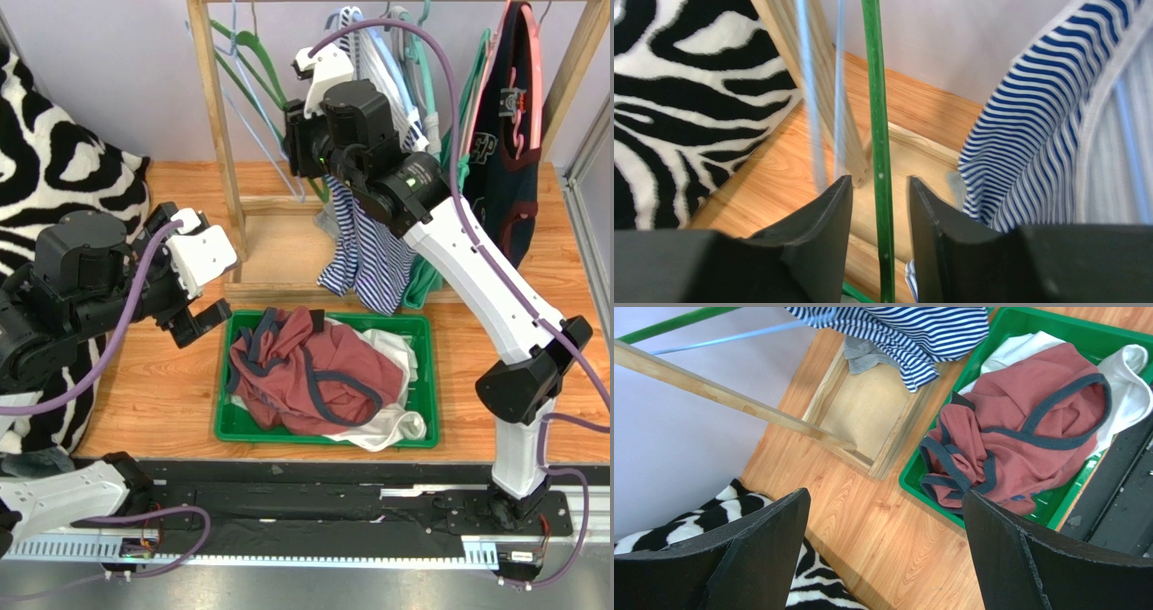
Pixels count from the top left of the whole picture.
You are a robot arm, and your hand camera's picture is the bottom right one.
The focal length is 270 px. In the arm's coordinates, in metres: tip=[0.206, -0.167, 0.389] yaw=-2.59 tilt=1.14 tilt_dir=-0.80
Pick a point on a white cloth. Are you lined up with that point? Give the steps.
White cloth: at (1129, 376)
Going straight down, the gripper lands at: (979, 514)
Offset right in the picture ≈ 0.214 m
Offset up in the picture ≈ 0.177 m
Picture right, in the arm's axes = (cos(yaw), sin(yaw)) = (cos(-2.59), sin(-2.59)) = (-0.852, -0.524)
Picture up, in the arm's axes = (-sin(yaw), cos(yaw)) = (0.524, -0.852)
Move = offset right * picture right + offset up * picture up = 0.214 * (-0.852, -0.524) + 0.177 * (0.524, -0.852) = (-0.090, -0.263) m
Goal = tip + move = (0.206, -0.167) + (-0.090, -0.263) = (0.116, -0.430) m
Length of the move = sqrt((-0.090)^2 + (-0.263)^2) = 0.278 m
Lined up (within 0.02 m)? 0.278 >= 0.02, so no
